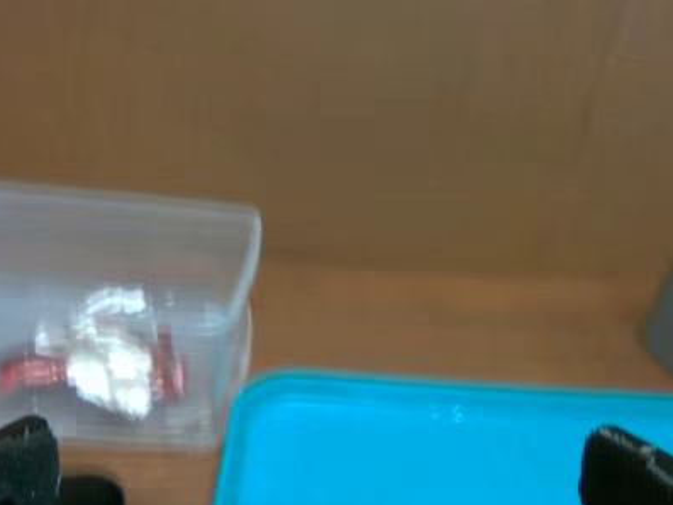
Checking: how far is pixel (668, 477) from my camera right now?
roughly 0.075m
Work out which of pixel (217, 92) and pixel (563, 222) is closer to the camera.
pixel (217, 92)
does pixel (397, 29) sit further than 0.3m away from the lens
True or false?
true
